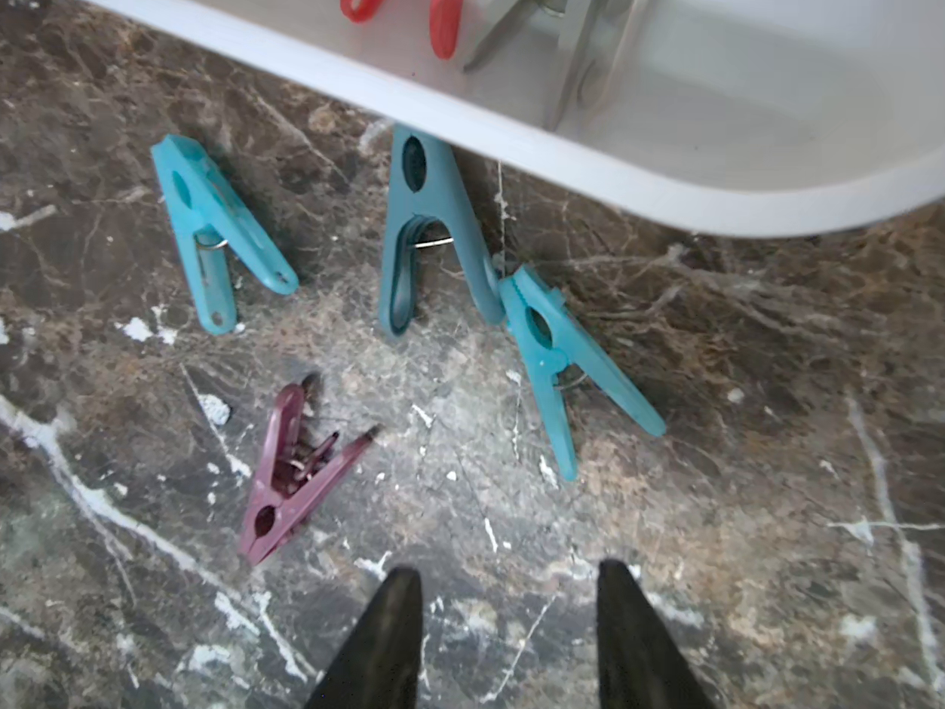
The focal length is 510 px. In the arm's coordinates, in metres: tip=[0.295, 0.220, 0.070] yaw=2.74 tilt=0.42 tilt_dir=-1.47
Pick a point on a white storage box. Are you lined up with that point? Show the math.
White storage box: at (804, 199)
Where the gripper would land: (548, 468)
Error right in the picture ≈ 0.044 m
Error up in the picture ≈ 0.066 m
Picture right, in the arm's axes = (cos(yaw), sin(yaw)) = (cos(2.74), sin(2.74)) = (-0.920, 0.391)
Picture up, in the arm's axes = (-sin(yaw), cos(yaw)) = (-0.391, -0.920)
Move = error right × picture right + error up × picture up = 0.044 × (-0.920, 0.391) + 0.066 × (-0.391, -0.920) = (-0.066, -0.044) m
Target = tip + move = (0.295, 0.220) + (-0.066, -0.044) = (0.229, 0.176) m
Distance to move = √((-0.066)² + (-0.044)²) = 0.079 m
Lined up (within 0.02 m)? 0.079 ≥ 0.02, so no
